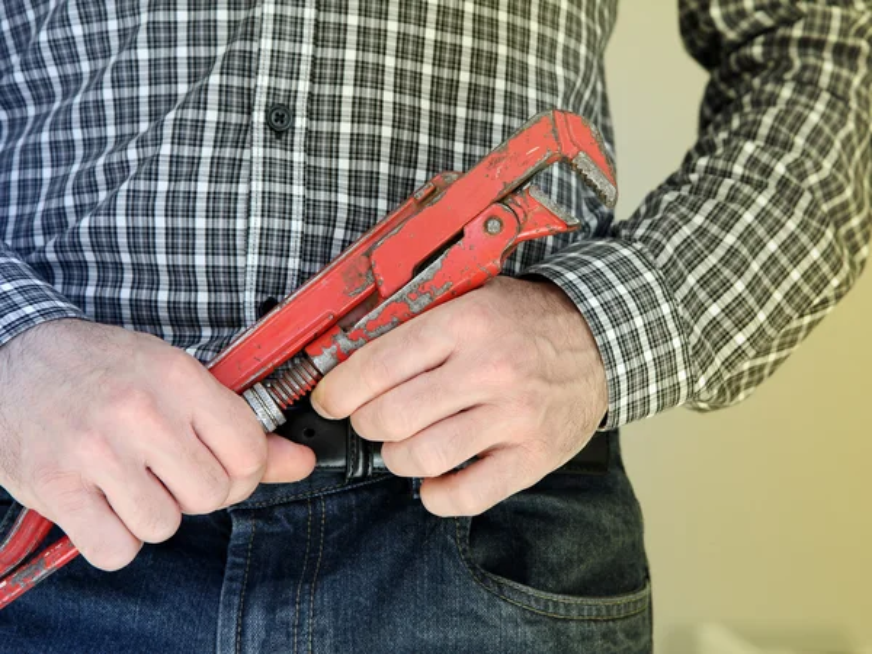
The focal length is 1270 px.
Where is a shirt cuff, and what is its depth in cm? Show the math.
Pixel: (627, 324)
Edge pixels: (587, 241), (664, 409)
Apparent size = √((664 - 587)² + (409 - 241)²) = 185 px
Actual size ≈ 7.4 cm
Distance from the camera = focal length · actual size / apparent size = 1270 · 7.4 / 185 = 50.8 cm
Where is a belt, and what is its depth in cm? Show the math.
Pixel: (369, 459)
Edge pixels: (276, 430), (608, 462)
Apparent size = √((608 - 276)² + (462 - 430)²) = 334 px
Actual size ≈ 13.6 cm
Distance from the camera = focal length · actual size / apparent size = 1270 · 13.6 / 334 = 51.7 cm
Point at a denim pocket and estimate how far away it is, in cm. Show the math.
Pixel: (561, 548)
Edge pixels: (457, 541), (644, 554)
Apparent size = √((644 - 457)² + (554 - 541)²) = 187 px
Actual size ≈ 8.0 cm
Distance from the camera = focal length · actual size / apparent size = 1270 · 8.0 / 187 = 54.3 cm
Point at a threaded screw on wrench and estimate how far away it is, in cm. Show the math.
Pixel: (282, 393)
Edge pixels: (256, 414), (313, 365)
Apparent size = √((313 - 256)² + (414 - 365)²) = 75 px
Actual size ≈ 2.8 cm
Distance from the camera = focal length · actual size / apparent size = 1270 · 2.8 / 75 = 47.4 cm
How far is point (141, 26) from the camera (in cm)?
53.2
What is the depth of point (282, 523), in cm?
51.9
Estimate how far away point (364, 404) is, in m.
0.473
